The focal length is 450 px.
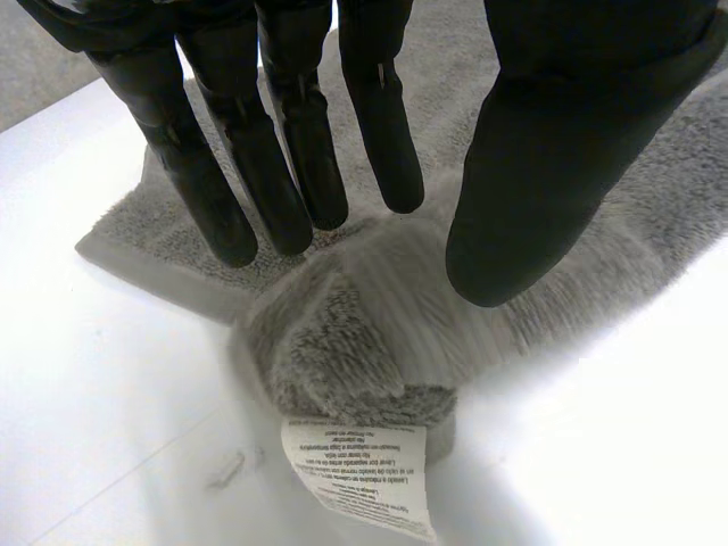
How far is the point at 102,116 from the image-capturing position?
1.581 ft

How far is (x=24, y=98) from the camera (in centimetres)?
52.8

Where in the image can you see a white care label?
(360,473)

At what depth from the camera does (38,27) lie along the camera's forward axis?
0.501 metres

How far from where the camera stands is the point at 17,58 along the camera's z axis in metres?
0.506

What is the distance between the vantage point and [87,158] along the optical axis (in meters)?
0.431

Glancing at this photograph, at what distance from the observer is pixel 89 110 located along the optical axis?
1.642 ft

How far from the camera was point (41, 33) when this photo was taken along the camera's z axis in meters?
0.504

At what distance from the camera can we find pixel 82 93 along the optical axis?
53.8 cm
